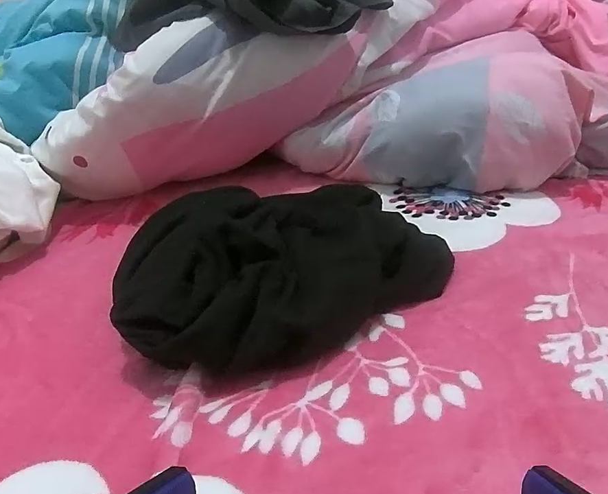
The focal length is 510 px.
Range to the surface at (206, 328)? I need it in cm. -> about 29.1 cm
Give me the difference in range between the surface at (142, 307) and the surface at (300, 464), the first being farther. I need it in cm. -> about 7.1 cm
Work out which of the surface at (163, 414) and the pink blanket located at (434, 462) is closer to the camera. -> the pink blanket located at (434, 462)
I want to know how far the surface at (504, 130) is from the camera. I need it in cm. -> about 49.7 cm
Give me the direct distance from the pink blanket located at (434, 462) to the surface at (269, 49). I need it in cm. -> about 45.6 cm
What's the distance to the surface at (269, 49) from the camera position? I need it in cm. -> about 53.5 cm
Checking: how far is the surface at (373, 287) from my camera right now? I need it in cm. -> about 33.7 cm
